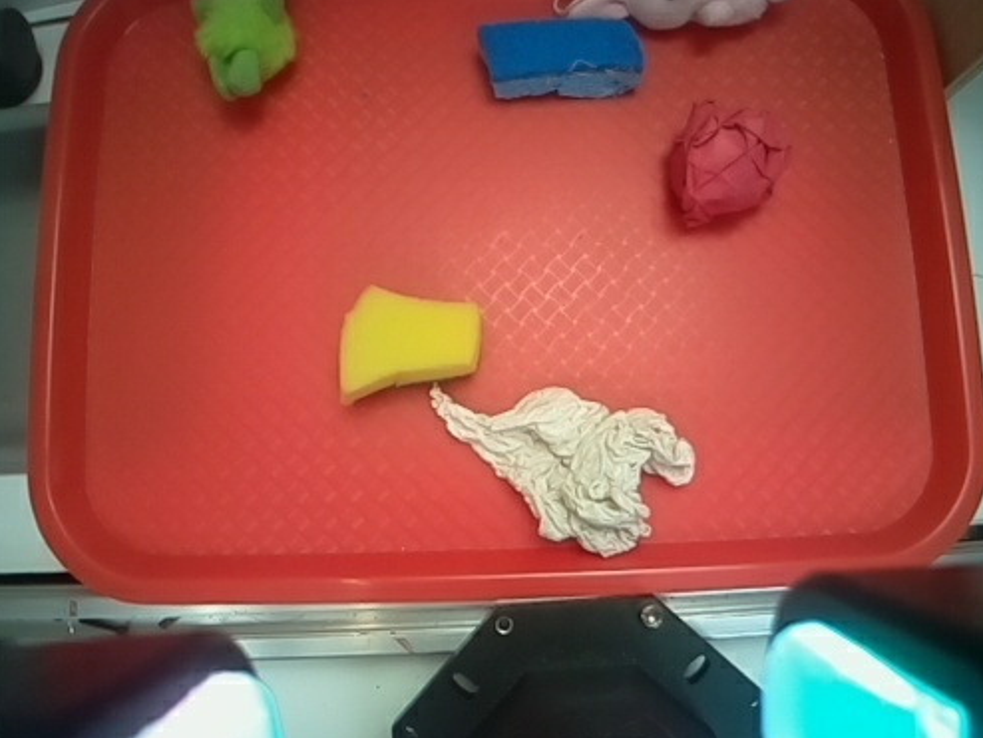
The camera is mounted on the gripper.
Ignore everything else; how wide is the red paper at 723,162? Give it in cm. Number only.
4.9
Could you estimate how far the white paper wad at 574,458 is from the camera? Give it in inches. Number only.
11.3
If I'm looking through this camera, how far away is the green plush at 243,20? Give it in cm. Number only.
28.2
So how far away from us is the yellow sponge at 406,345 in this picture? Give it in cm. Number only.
28.4
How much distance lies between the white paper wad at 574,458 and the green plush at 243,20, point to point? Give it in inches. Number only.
9.6
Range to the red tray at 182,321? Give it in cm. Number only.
29.6
